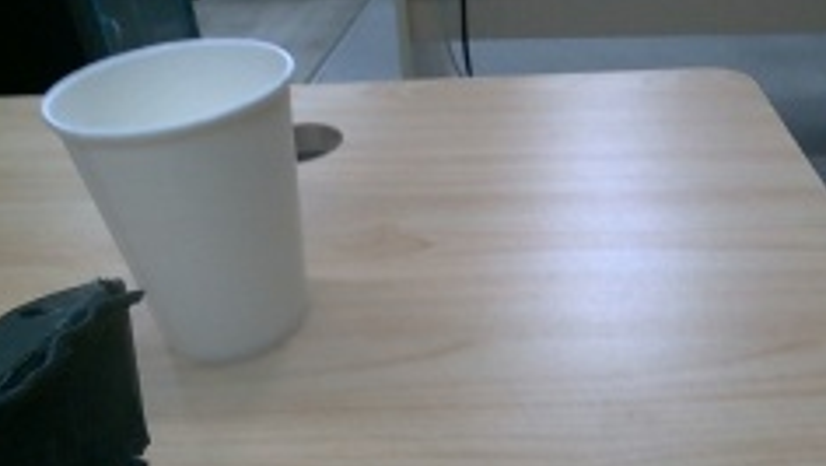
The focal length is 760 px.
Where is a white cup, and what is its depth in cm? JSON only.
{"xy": [222, 190], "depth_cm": 22.0}
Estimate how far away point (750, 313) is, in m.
0.26
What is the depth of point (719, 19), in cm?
144.7
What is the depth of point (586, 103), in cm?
42.2
